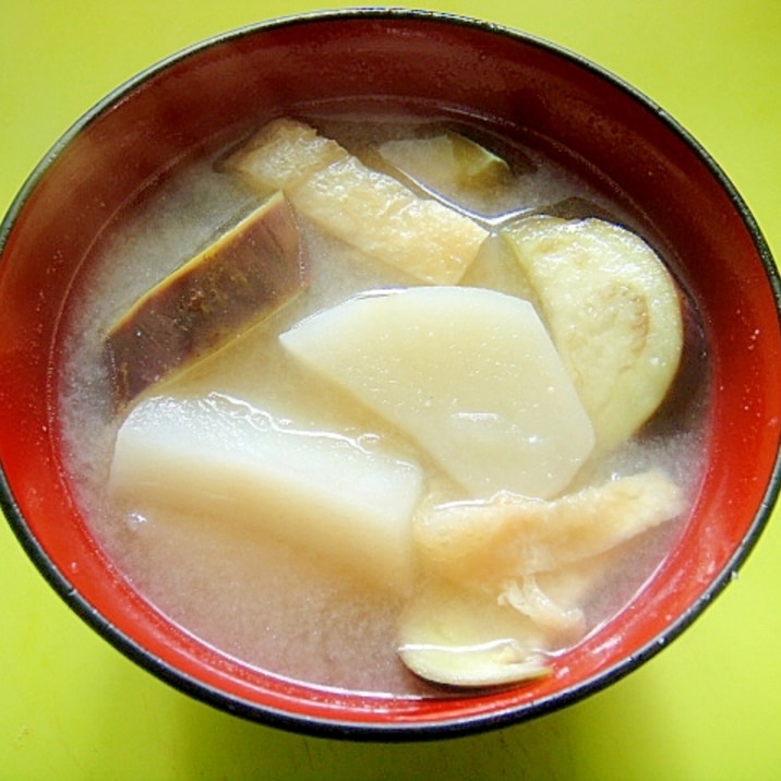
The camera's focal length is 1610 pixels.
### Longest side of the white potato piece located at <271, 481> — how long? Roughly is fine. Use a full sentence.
Measured along its longest side, the white potato piece located at <271, 481> is about 4 cm.

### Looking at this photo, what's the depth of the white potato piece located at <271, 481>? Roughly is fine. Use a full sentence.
The camera is separated from the white potato piece located at <271, 481> by 23 cm.

